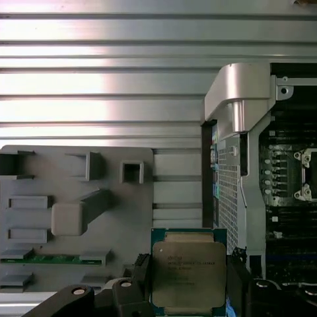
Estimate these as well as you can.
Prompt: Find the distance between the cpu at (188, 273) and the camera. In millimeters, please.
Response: About 150 millimeters

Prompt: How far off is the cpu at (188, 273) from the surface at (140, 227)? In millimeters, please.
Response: About 232 millimeters

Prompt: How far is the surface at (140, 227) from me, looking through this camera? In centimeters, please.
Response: About 37.5 centimeters

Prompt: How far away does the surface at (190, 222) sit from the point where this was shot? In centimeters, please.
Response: About 37.8 centimeters

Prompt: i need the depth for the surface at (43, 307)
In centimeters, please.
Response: About 9.4 centimeters

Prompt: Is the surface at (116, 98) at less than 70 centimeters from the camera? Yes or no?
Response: Yes

